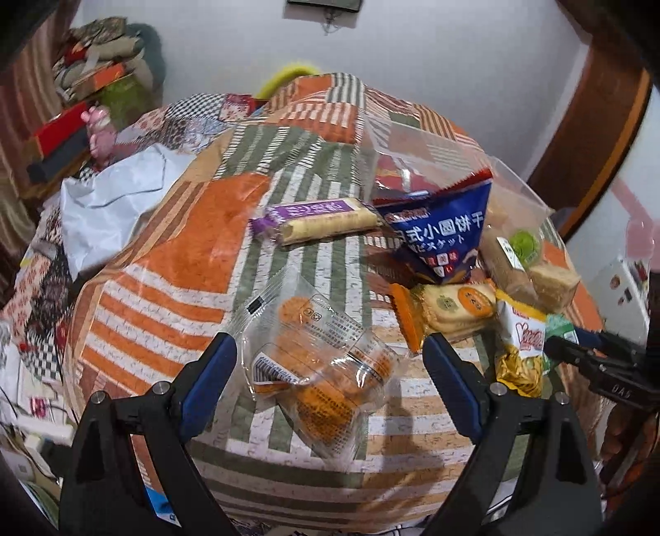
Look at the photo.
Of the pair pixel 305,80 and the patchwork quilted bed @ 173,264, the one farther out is pixel 305,80.
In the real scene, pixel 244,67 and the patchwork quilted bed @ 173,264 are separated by 152.8 centimeters, point to point.
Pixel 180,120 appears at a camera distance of 70.3 centimeters.
